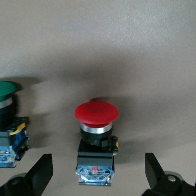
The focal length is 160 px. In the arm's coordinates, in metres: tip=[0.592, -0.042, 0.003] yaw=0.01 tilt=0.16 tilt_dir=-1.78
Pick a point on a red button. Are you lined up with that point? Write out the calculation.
Red button: at (96, 139)
Going straight down, the gripper lands at: (98, 156)
Error right in the picture ~ -0.001 m
Error up in the picture ~ 0.028 m
Picture right, in the arm's axes = (cos(yaw), sin(yaw)) = (cos(0.01), sin(0.01)) = (1.000, 0.010)
Picture up, in the arm's axes = (-sin(yaw), cos(yaw)) = (-0.010, 1.000)
Move = error right * picture right + error up * picture up = -0.001 * (1.000, 0.010) + 0.028 * (-0.010, 1.000) = (-0.001, 0.028) m
Target = tip + move = (0.592, -0.042) + (-0.001, 0.028) = (0.591, -0.014) m
Length of the move = sqrt((-0.001)**2 + 0.028**2) = 0.028 m
Lined up (within 0.02 m)? 0.028 >= 0.02, so no
